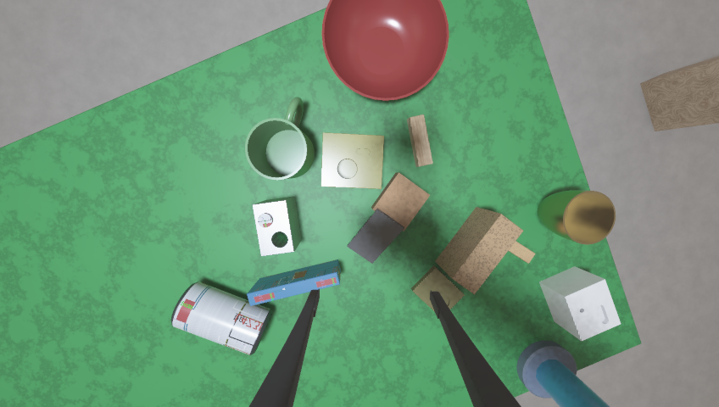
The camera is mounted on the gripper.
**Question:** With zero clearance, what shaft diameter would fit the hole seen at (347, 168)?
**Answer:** Roughly 29 mm

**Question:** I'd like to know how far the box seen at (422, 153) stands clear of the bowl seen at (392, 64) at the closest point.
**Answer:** Roughly 34 mm

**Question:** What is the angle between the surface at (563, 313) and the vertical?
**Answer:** Roughly 0°

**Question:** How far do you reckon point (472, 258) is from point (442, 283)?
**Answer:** Roughly 93 mm

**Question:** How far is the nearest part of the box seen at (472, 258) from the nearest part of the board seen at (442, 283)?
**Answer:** Roughly 6 mm

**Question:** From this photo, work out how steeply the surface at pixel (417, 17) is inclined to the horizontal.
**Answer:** Roughly 49°

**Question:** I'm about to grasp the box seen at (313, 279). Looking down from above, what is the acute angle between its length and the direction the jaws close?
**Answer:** Roughly 14°

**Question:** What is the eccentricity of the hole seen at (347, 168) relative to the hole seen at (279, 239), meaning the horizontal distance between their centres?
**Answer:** Roughly 129 mm

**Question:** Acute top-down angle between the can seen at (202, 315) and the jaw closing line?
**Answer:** Roughly 22°

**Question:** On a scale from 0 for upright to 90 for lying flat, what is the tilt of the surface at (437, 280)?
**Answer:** Roughly 90°

